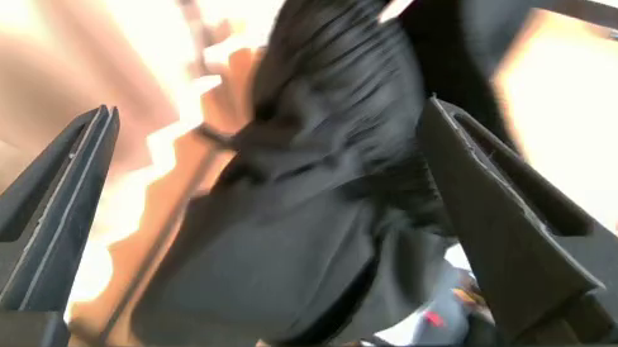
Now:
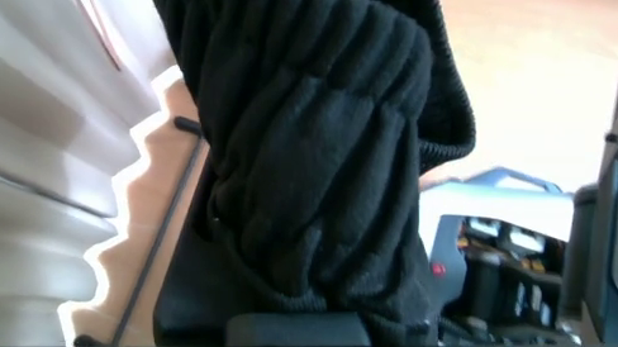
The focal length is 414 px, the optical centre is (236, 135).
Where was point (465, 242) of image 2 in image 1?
[469, 295]
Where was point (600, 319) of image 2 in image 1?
out of view
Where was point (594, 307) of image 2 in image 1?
out of view
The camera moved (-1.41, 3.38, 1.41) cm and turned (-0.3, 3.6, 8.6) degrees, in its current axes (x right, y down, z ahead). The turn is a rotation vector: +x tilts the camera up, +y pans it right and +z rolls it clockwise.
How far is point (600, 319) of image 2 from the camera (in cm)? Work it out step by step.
Same point in image 1: out of view, so can't triangulate
Depth ≈ 37.6 cm
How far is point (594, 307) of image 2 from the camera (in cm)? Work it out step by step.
Same point in image 1: out of view, so can't triangulate
Depth ≈ 39.1 cm
